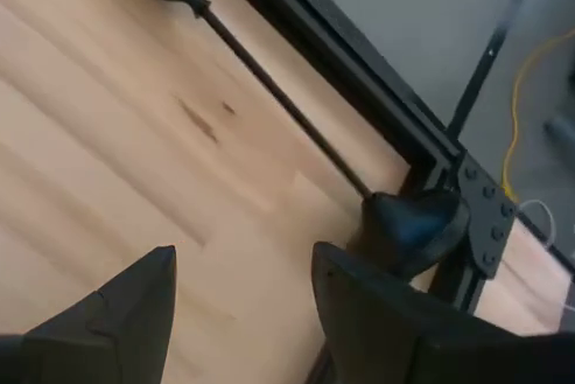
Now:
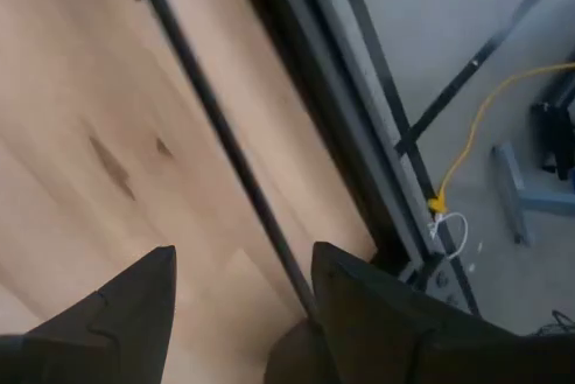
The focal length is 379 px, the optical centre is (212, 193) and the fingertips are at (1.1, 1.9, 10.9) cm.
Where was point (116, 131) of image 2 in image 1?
[197, 100]
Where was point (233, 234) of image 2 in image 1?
[290, 160]
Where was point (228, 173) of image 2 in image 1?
[280, 114]
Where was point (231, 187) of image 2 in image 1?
[283, 124]
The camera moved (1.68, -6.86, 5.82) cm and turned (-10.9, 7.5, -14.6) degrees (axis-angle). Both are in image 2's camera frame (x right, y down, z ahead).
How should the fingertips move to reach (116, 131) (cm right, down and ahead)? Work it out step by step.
Same point in image 1: (197, 100)
Lens distortion: small
Without the rotation = (197, 100) rotated by (10.9, -7.5, 14.6) degrees = (180, 11)
Parallax in y = 11 − 131 = -120 px
Pixels from centre = 11 − 193 = -182 px
Depth = (focal length × move down − pixels from centre × move ahead) ÷ parallax = (379 × (-6.86) − (-182) × 5.82) ÷ (-120) = (-2599.94 − (-1059.24)) ÷ (-120) = -1540.7 ÷ (-120) = 12.8 cm
Right of the camera = (x − centre x) × depth ÷ focal length = (116 − 212) × 12.8 ÷ 379 = -3.2 cm
Down from the camera = (y − centre y) × depth ÷ focal length = (131 − 193) × 12.8 ÷ 379 = -2.1 cm
From the fingertips = (right, down, depth) − fingertips = (-3.2, -2.1, 12.8) − (1.1, 1.9, 10.9) = (-4.3, -4.0, 1.9) cm
Between the fingers? no
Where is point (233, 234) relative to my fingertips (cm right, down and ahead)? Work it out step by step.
Same point in image 1: (290, 160)
Lens distortion: small
Without the rotation = (290, 160) rotated by (10.9, -7.5, 14.6) degrees = (256, 102)
Parallax in y = 102 − 234 = -132 px
Pixels from centre = 102 − 193 = -91 px
Depth = (focal length × move down − pixels from centre × move ahead) ÷ parallax = (379 × (-6.86) − (-91) × 5.82) ÷ (-132) = (-2599.94 − (-529.62)) ÷ (-132) = -2070.32 ÷ (-132) = 15.7 cm
Right of the camera = (x − centre x) × depth ÷ focal length = (233 − 212) × 15.7 ÷ 379 = 0.9 cm
Down from the camera = (y − centre y) × depth ÷ focal length = (234 − 193) × 15.7 ÷ 379 = 1.7 cm
From the fingertips = (right, down, depth) − fingertips = (0.9, 1.7, 15.7) − (1.1, 1.9, 10.9) = (-0.2, -0.2, 4.8) cm
Between the fingers? no
